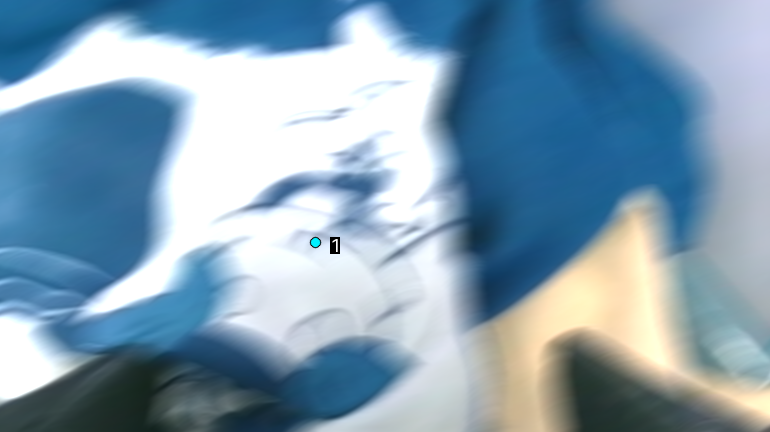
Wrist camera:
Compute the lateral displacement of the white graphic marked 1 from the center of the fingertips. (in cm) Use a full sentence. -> In the left-right direction, the white graphic marked 1 is displaced from the claw by 0.8 cm to the left.
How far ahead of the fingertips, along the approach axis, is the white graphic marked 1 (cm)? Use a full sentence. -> Depth-wise, along the approach, the white graphic marked 1 lies in front of the fingers by 1.0 cm.
